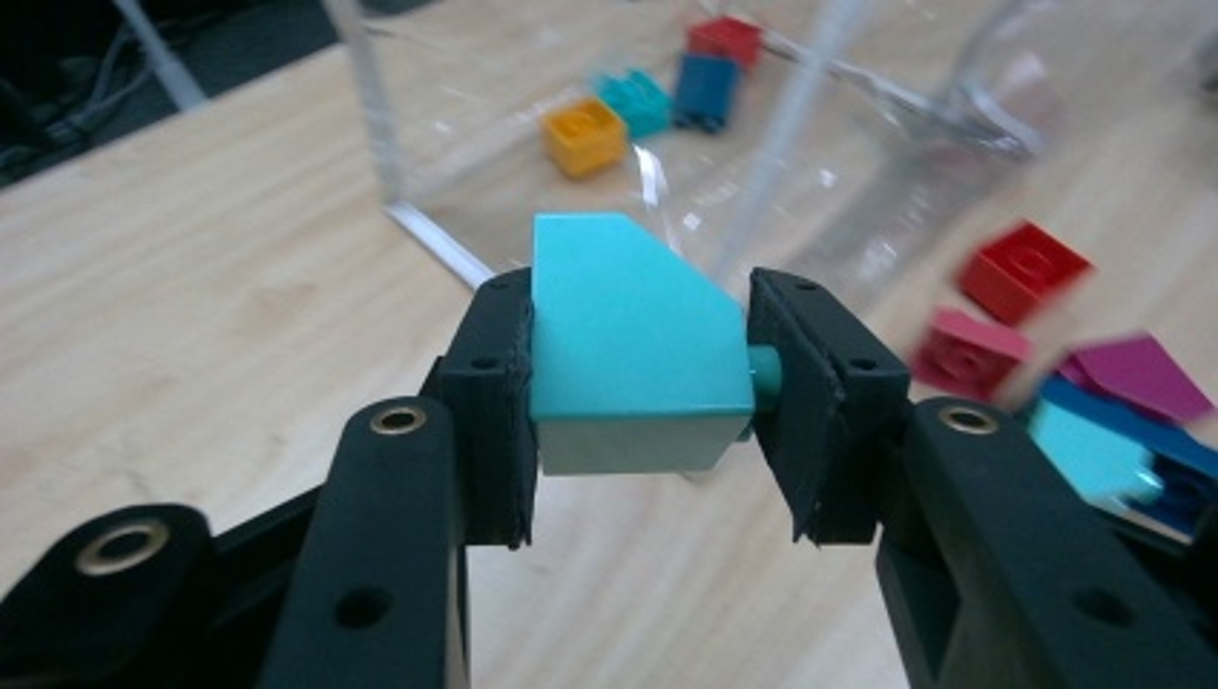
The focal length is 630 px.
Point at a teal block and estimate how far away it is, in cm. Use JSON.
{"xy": [1101, 460], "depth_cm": 18.4}
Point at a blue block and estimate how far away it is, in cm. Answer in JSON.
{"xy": [708, 78], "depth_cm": 32.2}
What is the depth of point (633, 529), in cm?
20.9
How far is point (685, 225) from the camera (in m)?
0.29
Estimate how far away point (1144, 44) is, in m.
0.37
